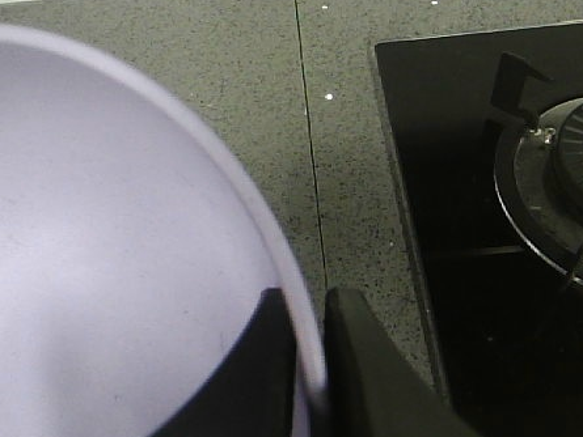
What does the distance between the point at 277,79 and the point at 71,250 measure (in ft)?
1.208

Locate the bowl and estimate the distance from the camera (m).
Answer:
[54,274], 0.174 m

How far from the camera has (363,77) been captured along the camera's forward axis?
0.512 m

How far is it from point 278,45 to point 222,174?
44.5 cm

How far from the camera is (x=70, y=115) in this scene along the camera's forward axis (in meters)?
0.158

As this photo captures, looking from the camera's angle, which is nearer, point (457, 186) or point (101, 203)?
point (101, 203)

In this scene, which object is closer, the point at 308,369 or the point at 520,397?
the point at 308,369

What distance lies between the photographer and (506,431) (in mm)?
347

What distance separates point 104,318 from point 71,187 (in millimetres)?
35

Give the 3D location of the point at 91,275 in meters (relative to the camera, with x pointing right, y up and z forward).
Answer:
(-0.052, -0.015, 0.172)

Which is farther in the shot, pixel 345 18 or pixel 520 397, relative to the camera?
pixel 345 18

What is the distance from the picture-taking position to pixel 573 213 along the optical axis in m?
0.400

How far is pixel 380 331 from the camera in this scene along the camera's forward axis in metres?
0.101

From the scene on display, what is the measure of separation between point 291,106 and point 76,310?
13.85 inches

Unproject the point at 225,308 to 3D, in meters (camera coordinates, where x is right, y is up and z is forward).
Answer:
(-0.015, -0.021, 0.154)

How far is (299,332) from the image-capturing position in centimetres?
10.3

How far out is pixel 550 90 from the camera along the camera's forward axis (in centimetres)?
46.7

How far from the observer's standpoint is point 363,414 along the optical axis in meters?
0.079
